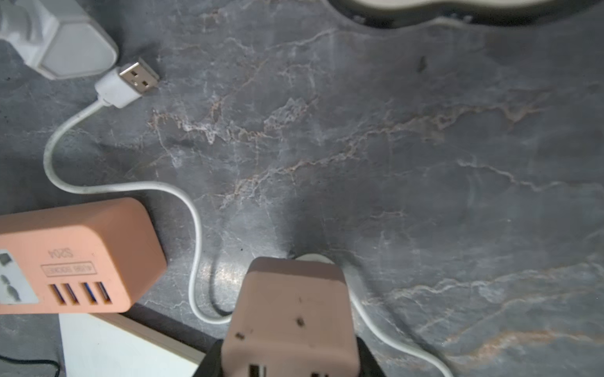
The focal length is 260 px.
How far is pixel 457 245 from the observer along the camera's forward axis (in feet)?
0.380

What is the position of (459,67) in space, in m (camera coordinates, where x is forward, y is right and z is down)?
(0.101, 0.057, -0.041)

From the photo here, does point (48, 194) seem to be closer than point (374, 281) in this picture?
No

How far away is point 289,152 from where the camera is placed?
12.2 centimetres

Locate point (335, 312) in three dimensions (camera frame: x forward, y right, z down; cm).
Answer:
(8.6, 1.1, 3.8)

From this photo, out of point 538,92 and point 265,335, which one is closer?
point 265,335

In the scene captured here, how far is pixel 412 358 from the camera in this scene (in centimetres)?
13.3

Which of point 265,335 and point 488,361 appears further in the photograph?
point 488,361

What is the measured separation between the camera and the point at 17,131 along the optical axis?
6.17 inches

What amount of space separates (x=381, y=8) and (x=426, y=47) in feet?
0.160

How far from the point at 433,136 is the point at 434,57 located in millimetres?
27

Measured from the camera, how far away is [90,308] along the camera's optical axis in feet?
0.435

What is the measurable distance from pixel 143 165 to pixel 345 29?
120 millimetres

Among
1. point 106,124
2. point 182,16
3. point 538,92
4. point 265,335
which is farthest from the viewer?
point 106,124

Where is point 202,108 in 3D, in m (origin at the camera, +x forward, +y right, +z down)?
(0.127, -0.049, -0.036)

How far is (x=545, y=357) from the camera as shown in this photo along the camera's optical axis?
11.9 centimetres

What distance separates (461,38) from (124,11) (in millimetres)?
146

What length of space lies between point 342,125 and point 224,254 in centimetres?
9.0

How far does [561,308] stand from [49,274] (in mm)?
240

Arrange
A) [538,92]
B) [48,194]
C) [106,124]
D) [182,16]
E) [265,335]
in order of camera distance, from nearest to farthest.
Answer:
[265,335] < [538,92] < [182,16] < [106,124] < [48,194]

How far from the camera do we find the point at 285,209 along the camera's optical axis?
12.9cm

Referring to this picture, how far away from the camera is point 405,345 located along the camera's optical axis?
132 mm

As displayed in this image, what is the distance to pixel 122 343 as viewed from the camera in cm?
16.2
